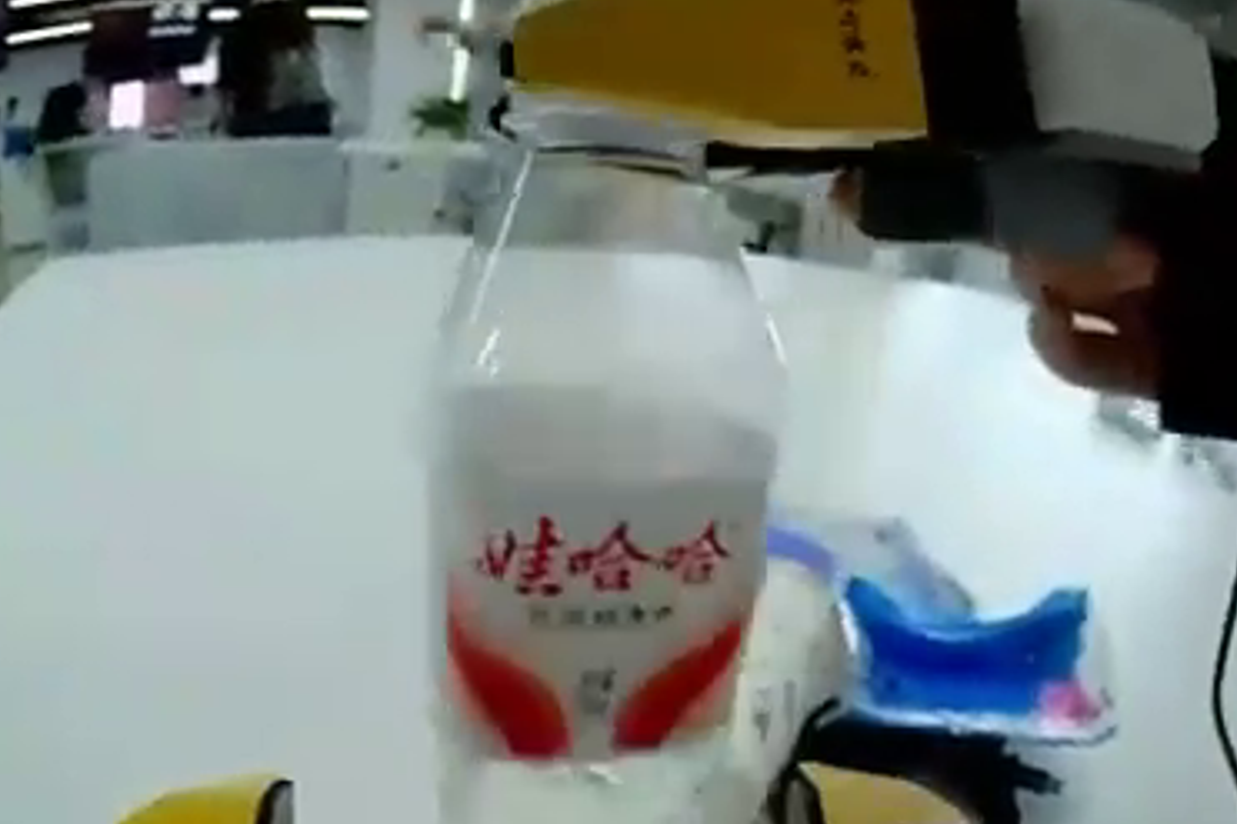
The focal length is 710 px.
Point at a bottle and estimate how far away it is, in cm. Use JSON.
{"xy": [615, 375], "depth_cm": 8.3}
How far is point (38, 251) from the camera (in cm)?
376.5
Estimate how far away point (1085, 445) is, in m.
0.637
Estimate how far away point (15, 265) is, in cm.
348.9
